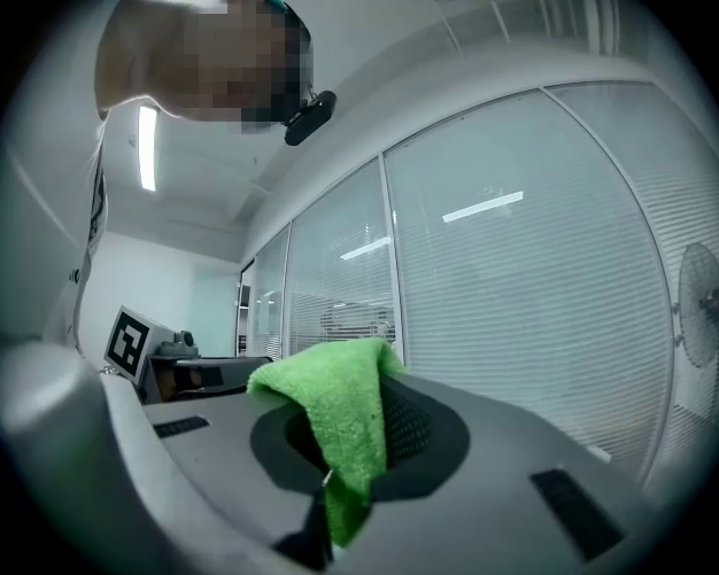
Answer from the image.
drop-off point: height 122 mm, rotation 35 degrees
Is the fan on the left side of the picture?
No, the fan is at the right edge of the picture.
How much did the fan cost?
Can't tell from the photo.
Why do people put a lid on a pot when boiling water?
A lid traps heat, so the water boils faster.
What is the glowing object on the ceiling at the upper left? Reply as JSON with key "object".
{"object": "ceiling light"}
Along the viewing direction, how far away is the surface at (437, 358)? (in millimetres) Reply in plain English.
608 mm.
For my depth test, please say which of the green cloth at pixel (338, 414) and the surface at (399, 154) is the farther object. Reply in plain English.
That's the surface at (399, 154).
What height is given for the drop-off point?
The height given for the drop-off point is 122 mm.
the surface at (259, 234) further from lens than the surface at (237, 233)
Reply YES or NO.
NO
